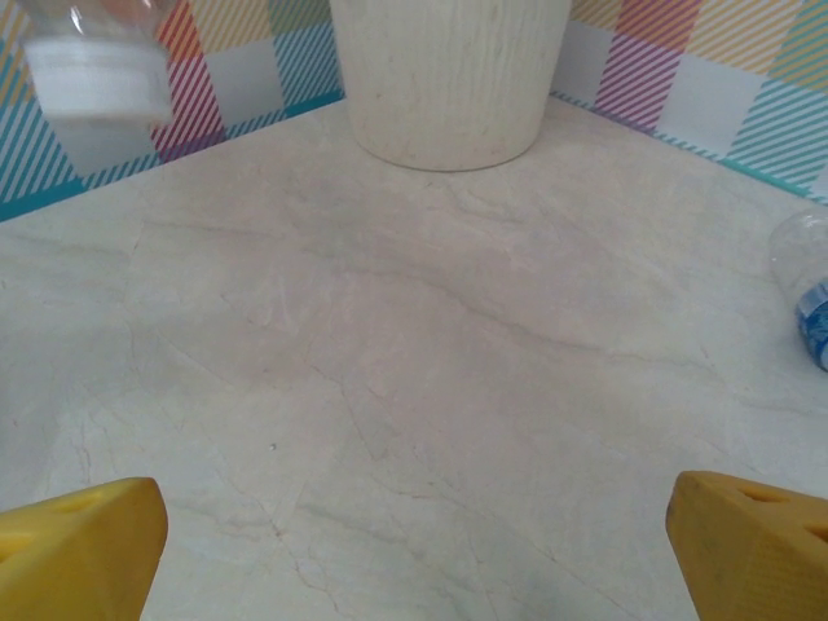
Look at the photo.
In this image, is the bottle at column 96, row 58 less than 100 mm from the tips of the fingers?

nope

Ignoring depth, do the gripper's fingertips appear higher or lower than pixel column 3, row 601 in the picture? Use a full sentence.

In the picture, the gripper's fingertips appear higher than pixel column 3, row 601.

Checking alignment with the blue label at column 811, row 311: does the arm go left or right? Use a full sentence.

Aligning the TCP with the blue label at column 811, row 311 requires a shift to the right.

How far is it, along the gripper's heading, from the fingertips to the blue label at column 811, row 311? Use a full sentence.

Moving straight along its axis, the tool tip reaches the level of the blue label at column 811, row 311 after 242 mm.

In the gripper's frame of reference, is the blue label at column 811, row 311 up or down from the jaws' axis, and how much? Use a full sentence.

The TCP, moving up or down in the end effector's frame to center on the blue label at column 811, row 311, needs to go 78 mm down.

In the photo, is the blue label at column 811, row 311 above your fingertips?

Yep.

